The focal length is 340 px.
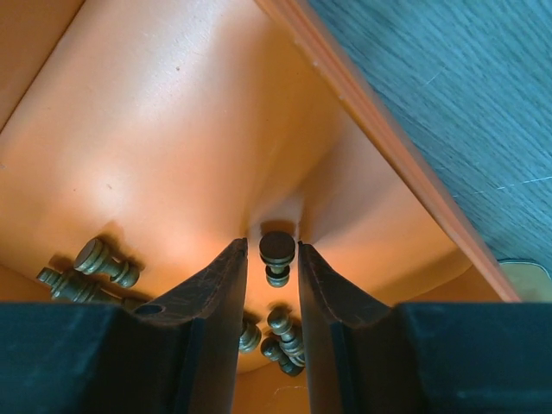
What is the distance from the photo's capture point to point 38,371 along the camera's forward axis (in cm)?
3.0

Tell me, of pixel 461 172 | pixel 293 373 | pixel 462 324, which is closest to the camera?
pixel 462 324

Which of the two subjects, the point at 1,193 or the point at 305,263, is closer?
the point at 305,263

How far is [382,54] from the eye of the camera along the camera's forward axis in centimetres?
10.7

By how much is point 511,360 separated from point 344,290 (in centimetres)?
5.9

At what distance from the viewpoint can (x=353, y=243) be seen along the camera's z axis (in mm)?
153

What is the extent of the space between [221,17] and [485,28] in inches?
3.14

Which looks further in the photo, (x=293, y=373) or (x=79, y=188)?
(x=293, y=373)

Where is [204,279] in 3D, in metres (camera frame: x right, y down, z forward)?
(-0.020, 0.021, 0.096)

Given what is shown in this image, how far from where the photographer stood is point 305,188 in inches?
5.34

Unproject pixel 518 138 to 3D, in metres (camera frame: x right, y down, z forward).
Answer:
(0.089, -0.025, 0.123)

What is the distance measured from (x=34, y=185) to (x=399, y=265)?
163 mm

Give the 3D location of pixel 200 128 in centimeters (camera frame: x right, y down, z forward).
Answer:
(-2.7, -2.8, 12.1)

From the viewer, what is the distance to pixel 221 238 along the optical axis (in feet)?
0.502

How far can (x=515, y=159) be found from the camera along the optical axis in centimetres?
12.8

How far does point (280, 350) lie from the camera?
0.626ft

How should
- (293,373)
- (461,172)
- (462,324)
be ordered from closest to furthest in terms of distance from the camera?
(462,324)
(461,172)
(293,373)

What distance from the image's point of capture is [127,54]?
0.347ft

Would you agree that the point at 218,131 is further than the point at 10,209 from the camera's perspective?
No

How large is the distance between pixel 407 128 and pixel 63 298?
0.553 feet

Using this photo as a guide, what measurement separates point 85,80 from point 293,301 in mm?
135

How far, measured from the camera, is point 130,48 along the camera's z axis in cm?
10.5

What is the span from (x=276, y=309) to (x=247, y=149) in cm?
9.5
